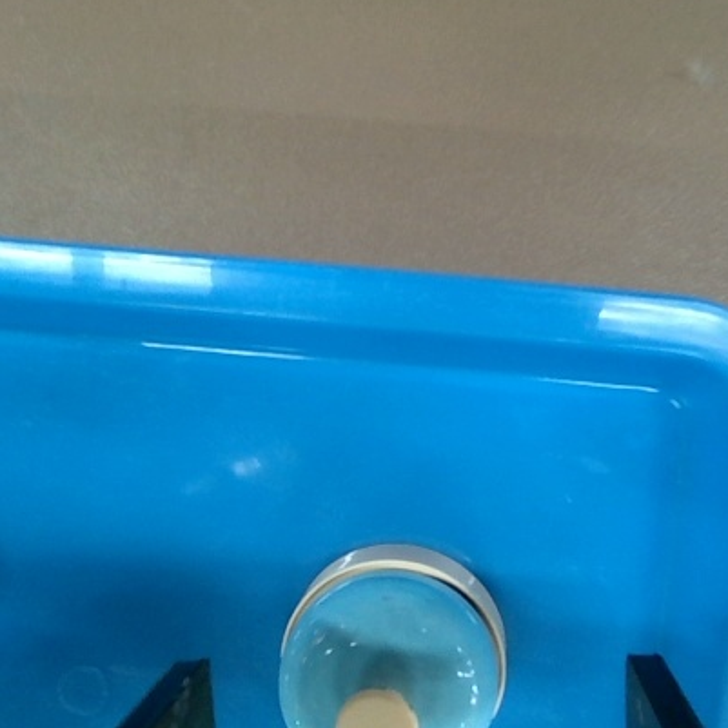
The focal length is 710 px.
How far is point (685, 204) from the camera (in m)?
0.194
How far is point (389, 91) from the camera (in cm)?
19.3
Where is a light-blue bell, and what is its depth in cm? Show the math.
Pixel: (394, 683)
Opposite edges: (280, 669), (505, 669)
Size in pixels = 505 - 280 = 225 px
Actual size ≈ 5.9 cm
Depth = focal length * actual size / size in pixels = 710 * 5.9 / 225 = 18.6 cm
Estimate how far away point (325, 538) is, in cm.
20.6
